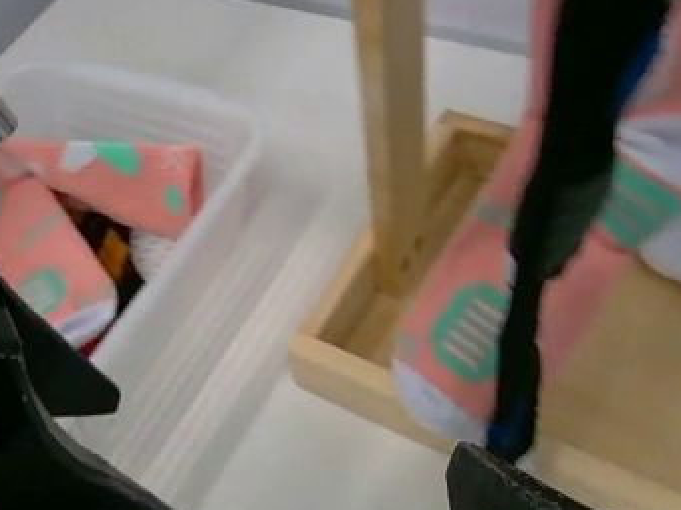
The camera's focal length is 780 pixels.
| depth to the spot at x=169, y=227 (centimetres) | 61.5 |
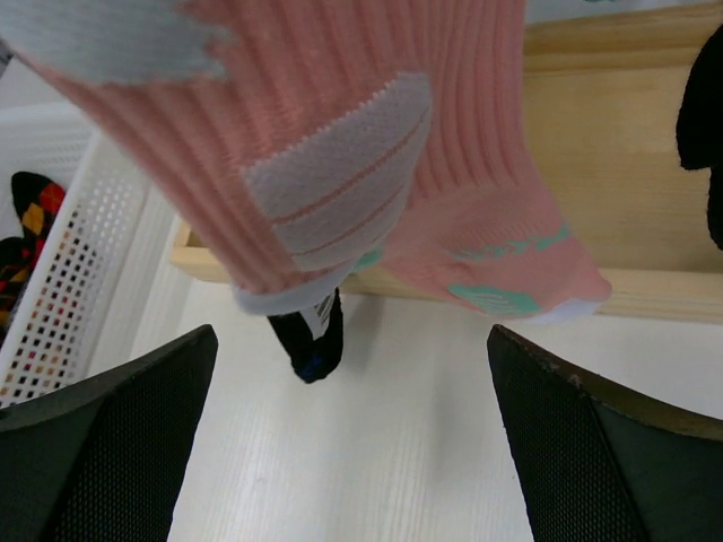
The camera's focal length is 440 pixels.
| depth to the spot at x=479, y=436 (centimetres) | 31.2 |
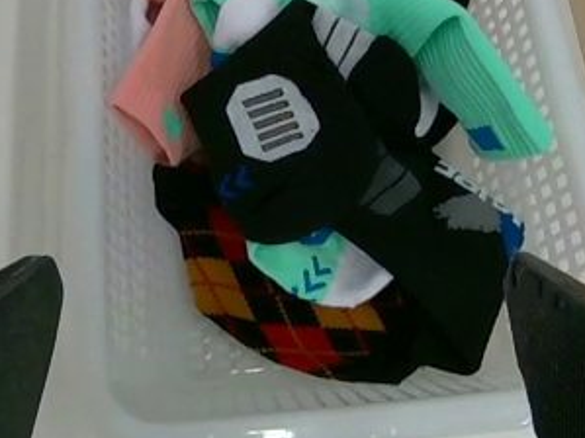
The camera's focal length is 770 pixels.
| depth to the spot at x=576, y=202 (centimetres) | 39.4 |
